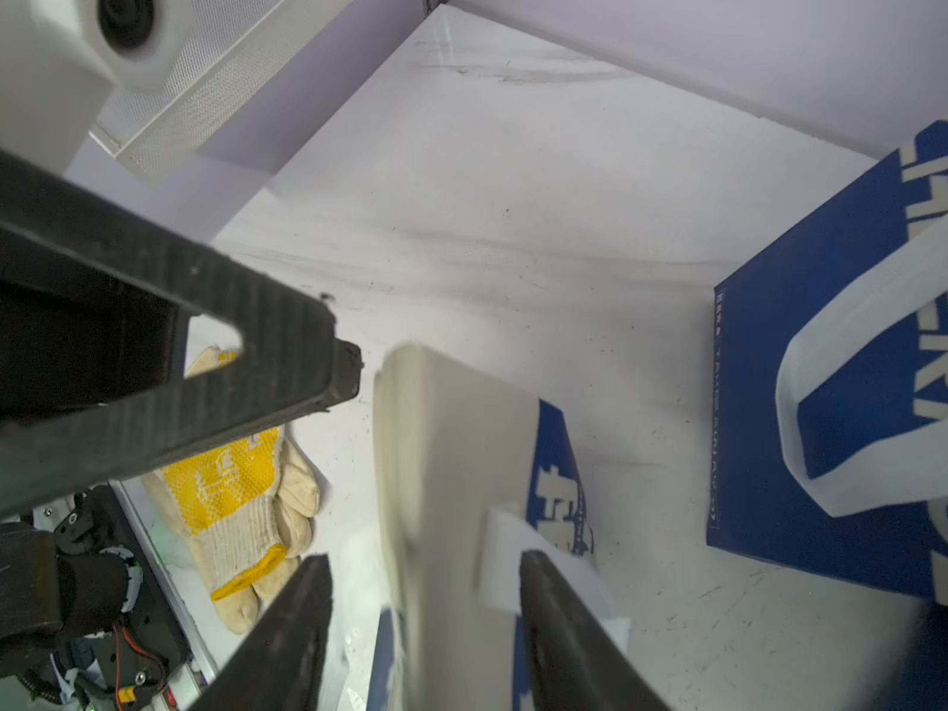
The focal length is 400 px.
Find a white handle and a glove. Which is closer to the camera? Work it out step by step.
White handle: pixel (891, 477), depth: about 14.8 cm
Glove: pixel (235, 497), depth: about 37.1 cm
Depths: 14.8 < 37.1
Closer: white handle
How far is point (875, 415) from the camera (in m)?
0.176
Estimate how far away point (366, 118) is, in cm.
53.1
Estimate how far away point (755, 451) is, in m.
0.246
